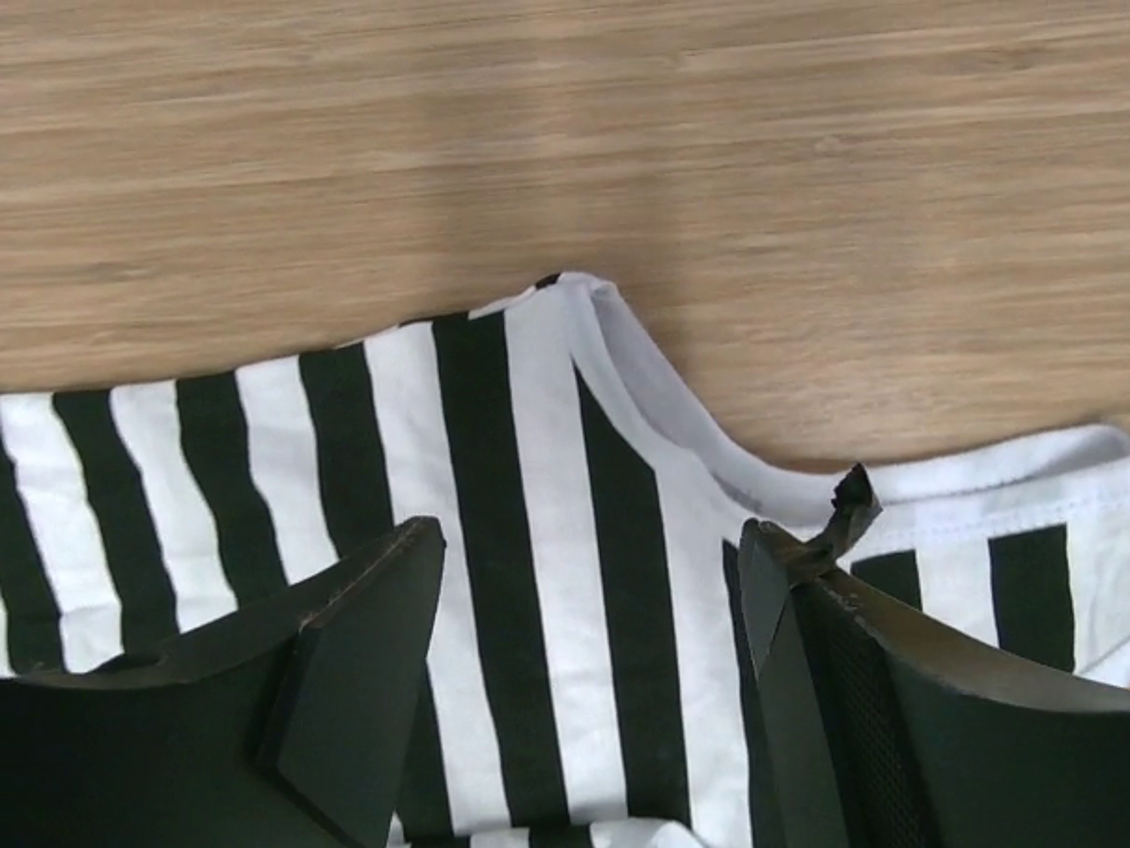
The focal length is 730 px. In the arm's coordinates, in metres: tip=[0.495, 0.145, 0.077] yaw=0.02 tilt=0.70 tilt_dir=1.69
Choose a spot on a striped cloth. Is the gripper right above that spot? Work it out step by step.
Striped cloth: at (587, 761)
Spot straight below the gripper: (606, 477)
Gap right in the image: about -0.005 m
Gap up in the image: about -0.091 m
Image right, in the arm's axes = (cos(yaw), sin(yaw)) = (cos(0.02), sin(0.02)) = (1.000, 0.020)
Image up, in the arm's axes = (-sin(yaw), cos(yaw)) = (-0.020, 1.000)
Move = gap right * image right + gap up * image up = -0.005 * (1.000, 0.020) + (-0.091) * (-0.020, 1.000) = (-0.003, -0.091) m
Target = tip + move = (0.495, 0.145) + (-0.003, -0.091) = (0.492, 0.054) m
Length of the move = sqrt((-0.003)^2 + (-0.091)^2) = 0.091 m
Lined up (within 0.02 m)? 0.091 >= 0.02, so no
